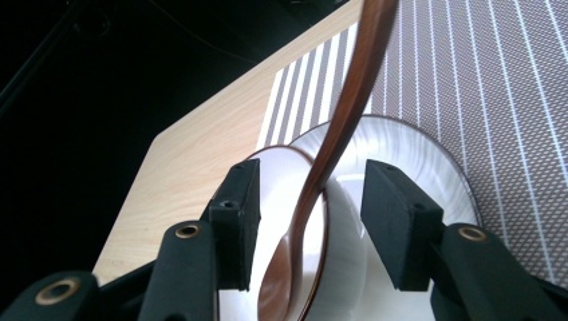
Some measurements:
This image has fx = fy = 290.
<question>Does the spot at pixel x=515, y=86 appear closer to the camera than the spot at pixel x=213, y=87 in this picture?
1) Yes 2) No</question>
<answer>1) Yes</answer>
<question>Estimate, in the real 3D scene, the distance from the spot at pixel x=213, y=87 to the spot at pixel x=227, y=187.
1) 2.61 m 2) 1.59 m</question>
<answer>2) 1.59 m</answer>
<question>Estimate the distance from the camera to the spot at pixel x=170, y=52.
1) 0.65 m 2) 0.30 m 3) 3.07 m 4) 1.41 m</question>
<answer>4) 1.41 m</answer>
